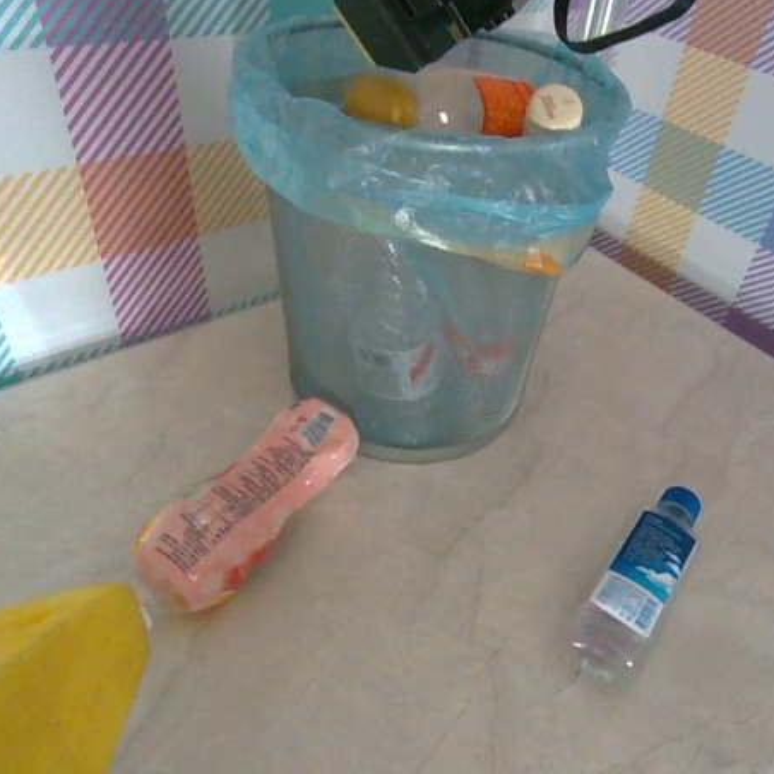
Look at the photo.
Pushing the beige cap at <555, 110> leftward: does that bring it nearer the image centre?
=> Yes
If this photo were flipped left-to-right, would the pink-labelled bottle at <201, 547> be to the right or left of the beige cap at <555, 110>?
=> Right
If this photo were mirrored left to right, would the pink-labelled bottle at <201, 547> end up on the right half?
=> Yes
